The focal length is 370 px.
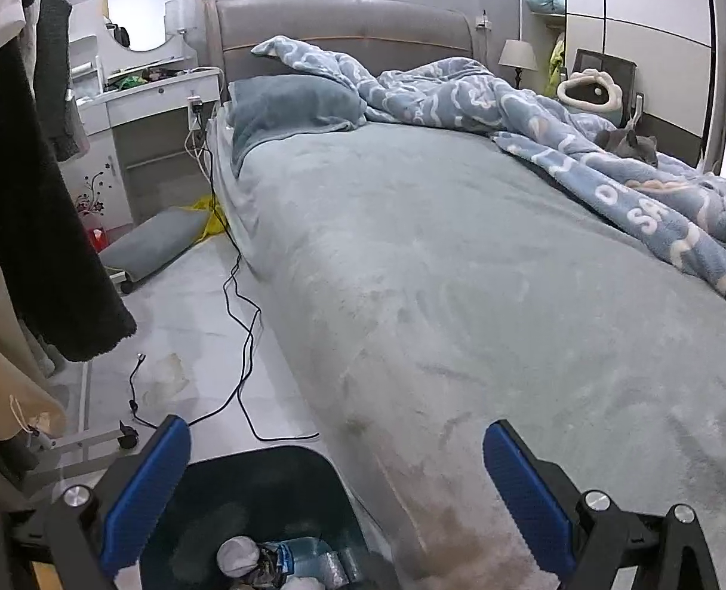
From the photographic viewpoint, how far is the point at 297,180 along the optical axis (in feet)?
2.04

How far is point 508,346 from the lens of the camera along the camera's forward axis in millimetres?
266

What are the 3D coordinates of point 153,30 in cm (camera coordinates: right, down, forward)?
(-92.9, -125.9, 116.1)

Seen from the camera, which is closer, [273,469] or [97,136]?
[273,469]

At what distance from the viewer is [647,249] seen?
41.7 cm

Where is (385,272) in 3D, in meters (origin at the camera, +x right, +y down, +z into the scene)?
(0.023, -0.023, 0.373)

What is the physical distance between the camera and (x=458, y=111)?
0.95 meters

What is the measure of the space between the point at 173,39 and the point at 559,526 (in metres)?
1.93

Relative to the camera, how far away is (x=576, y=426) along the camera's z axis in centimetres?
20.2

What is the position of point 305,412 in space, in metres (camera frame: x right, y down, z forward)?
(-0.117, 0.242, 0.725)

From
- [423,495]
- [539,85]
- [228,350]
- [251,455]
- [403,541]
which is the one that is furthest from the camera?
[539,85]

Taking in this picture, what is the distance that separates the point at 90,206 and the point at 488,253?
1560mm

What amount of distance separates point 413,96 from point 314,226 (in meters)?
0.80

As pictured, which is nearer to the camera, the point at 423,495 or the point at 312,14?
the point at 423,495

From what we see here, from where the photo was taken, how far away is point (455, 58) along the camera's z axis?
1.54m

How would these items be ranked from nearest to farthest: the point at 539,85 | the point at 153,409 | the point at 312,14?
the point at 153,409
the point at 312,14
the point at 539,85

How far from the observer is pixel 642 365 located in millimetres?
237

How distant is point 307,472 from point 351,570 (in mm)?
230

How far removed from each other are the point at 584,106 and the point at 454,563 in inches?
82.25

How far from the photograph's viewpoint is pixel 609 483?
0.17 meters

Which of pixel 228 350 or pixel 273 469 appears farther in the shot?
pixel 228 350

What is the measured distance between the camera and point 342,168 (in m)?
0.63

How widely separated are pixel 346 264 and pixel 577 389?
10.78 inches
